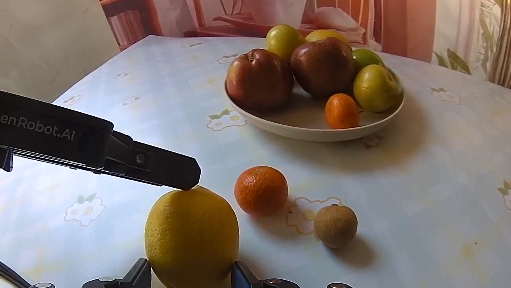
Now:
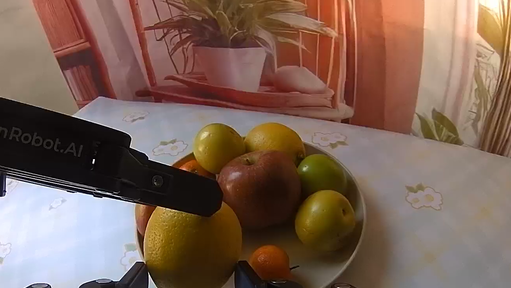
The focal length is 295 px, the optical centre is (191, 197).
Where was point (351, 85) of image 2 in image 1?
[378, 25]
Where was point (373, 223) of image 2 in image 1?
[409, 103]
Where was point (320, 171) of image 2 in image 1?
[367, 56]
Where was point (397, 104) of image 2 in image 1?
[418, 43]
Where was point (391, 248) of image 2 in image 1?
[425, 117]
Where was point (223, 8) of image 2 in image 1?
out of view
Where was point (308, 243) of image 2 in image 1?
[366, 97]
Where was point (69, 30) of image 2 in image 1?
out of view
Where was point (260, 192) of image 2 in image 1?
[329, 59]
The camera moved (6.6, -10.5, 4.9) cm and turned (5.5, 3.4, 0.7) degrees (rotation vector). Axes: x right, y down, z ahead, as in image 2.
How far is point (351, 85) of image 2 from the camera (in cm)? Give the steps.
In image 1: (378, 25)
Lens distortion: too large to triangulate
Depth ≈ 39.0 cm
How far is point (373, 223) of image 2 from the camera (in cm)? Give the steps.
In image 1: (409, 103)
Lens distortion: too large to triangulate
Depth ≈ 22.1 cm
